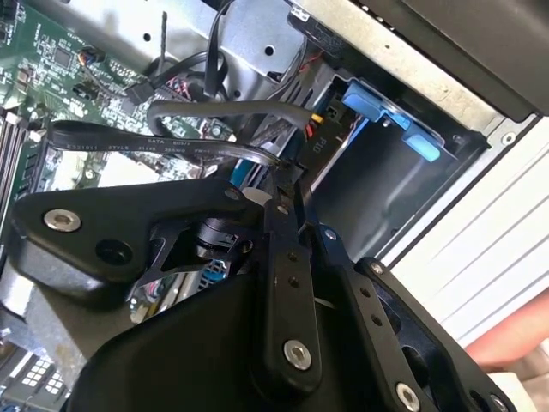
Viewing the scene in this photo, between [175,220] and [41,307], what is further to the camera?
[175,220]

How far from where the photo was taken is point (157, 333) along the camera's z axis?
6.3cm

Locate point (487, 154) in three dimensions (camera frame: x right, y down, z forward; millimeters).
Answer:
(87, -20, 136)

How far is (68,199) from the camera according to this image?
0.246 ft

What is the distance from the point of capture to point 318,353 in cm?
6.7

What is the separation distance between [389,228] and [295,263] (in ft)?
0.339

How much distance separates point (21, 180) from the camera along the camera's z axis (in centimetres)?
29.3

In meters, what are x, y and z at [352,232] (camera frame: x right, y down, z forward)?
(0.048, 0.016, 0.207)

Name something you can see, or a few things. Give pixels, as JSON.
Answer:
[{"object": "flat data cable", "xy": [164, 148]}]

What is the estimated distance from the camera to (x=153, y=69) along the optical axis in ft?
0.912

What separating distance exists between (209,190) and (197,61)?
186 mm

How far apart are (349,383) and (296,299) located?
20 millimetres

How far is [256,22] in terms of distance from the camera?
0.178 m

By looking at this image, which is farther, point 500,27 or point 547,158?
point 547,158

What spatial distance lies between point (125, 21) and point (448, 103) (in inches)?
9.83

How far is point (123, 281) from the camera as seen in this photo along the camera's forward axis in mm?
65

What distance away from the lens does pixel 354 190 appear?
23.3cm

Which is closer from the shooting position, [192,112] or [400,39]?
[400,39]
